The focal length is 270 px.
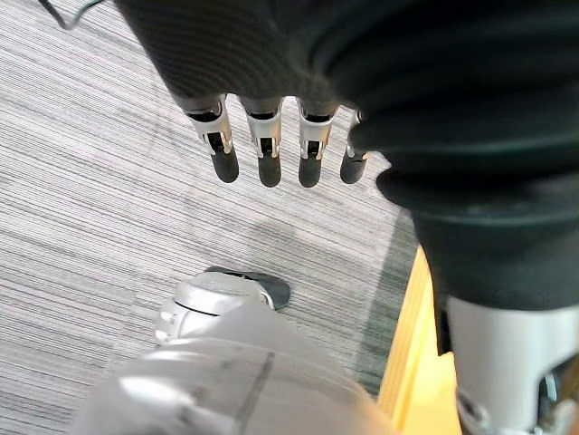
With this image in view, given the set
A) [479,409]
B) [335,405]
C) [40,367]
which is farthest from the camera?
[40,367]

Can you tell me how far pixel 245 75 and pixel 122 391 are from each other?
0.13m

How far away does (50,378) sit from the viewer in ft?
1.56

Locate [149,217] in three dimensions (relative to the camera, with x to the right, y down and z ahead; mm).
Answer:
(-296, -19, 548)

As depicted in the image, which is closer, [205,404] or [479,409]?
[479,409]

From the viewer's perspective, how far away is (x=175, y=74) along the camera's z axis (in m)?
0.09

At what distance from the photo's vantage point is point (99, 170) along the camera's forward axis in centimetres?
53.4

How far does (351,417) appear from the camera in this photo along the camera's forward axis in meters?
0.12

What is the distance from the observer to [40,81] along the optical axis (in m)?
0.52

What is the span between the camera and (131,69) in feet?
1.86

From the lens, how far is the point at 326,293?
0.62m

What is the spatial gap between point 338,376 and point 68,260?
568 millimetres

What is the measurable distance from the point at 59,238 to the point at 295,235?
450 mm

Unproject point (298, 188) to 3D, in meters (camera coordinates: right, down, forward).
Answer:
(0.002, -0.089, 0.631)

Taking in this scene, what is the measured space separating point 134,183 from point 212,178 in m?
0.15

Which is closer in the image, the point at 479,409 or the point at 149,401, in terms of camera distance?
the point at 479,409

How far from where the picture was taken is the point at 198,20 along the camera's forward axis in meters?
0.07

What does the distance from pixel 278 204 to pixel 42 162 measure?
1.492ft

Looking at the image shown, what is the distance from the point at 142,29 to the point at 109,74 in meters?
0.65

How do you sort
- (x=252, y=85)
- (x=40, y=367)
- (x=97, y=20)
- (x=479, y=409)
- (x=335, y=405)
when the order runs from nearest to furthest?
(x=479, y=409), (x=252, y=85), (x=335, y=405), (x=40, y=367), (x=97, y=20)

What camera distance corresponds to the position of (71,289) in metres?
0.50

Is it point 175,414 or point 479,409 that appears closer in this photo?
point 479,409

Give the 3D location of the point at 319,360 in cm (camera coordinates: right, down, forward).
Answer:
(1.4, 8.1, 16.6)
